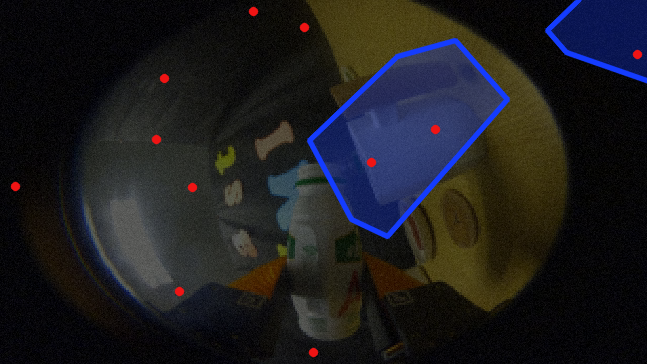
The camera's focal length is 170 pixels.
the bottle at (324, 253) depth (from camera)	9.3 centimeters
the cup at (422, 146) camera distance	10.2 centimeters
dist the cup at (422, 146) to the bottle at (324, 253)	10.5 centimeters
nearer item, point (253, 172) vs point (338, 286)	point (338, 286)
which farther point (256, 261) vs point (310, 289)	point (256, 261)
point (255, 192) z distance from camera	93.1 centimeters
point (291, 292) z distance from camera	9.8 centimeters
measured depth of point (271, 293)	7.1 centimeters
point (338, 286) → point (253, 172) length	97.9 centimeters
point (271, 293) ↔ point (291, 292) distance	3.5 centimeters
